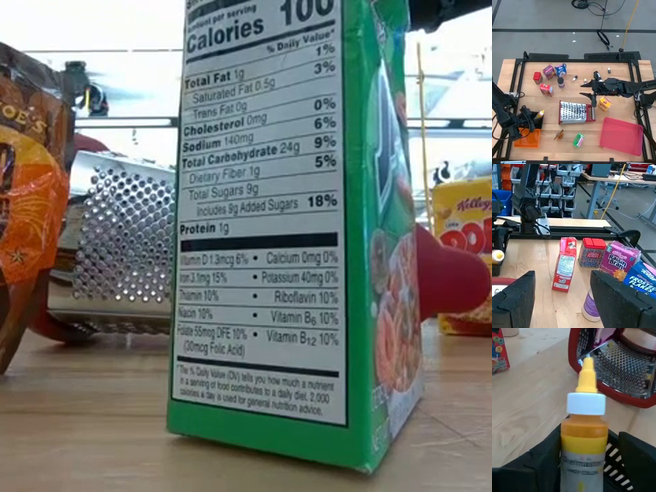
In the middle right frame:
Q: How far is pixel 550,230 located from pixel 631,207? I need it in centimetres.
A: 354.9 cm
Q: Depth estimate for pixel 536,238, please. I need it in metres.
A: 0.614 m
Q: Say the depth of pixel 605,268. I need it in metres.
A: 0.455 m
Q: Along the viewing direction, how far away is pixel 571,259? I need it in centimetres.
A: 37.0 cm
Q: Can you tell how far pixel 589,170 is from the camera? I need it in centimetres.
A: 216.0 cm
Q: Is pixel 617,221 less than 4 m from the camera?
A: yes
